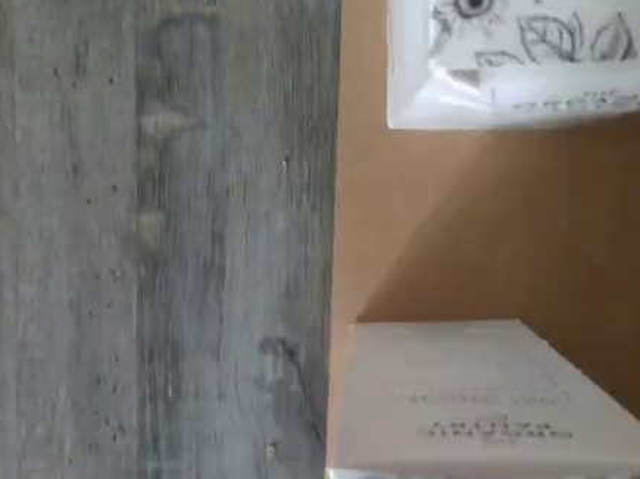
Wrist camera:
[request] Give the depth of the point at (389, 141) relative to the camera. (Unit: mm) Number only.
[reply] 338
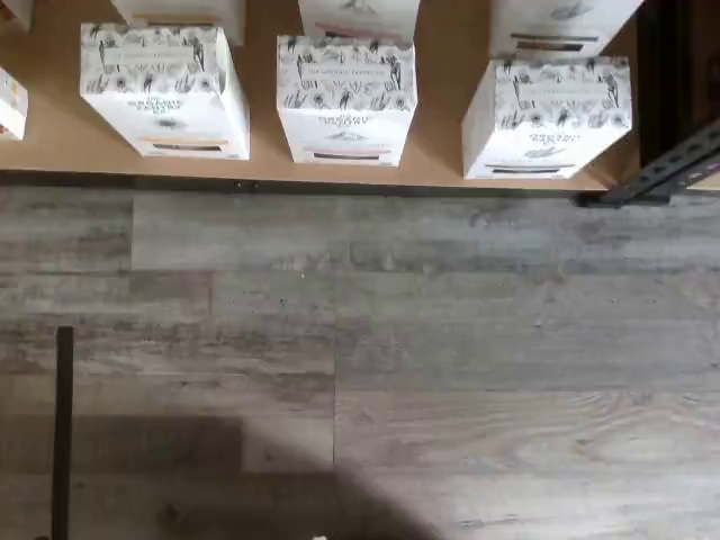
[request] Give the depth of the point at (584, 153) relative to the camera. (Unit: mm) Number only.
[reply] 671
